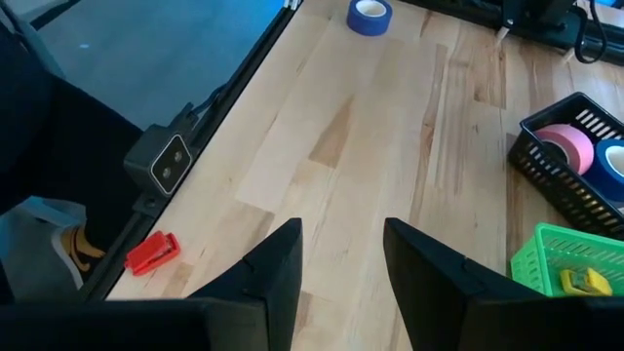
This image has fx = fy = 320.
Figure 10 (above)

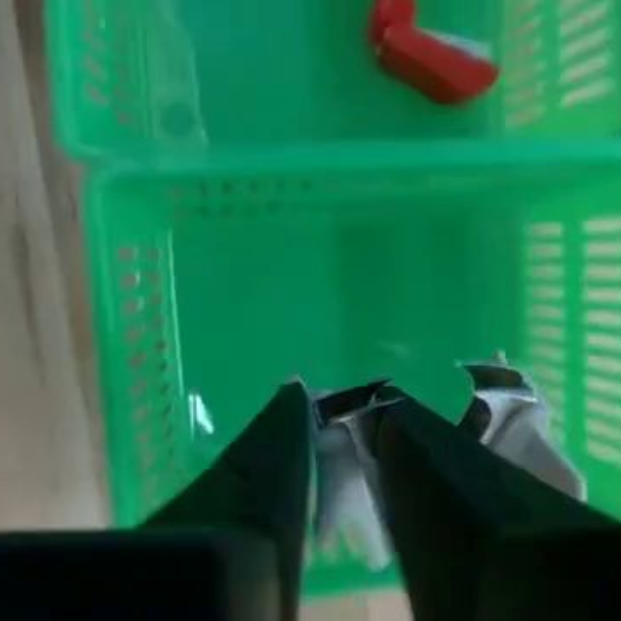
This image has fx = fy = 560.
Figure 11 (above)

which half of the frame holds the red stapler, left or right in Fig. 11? Right.
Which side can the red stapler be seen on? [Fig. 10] Left.
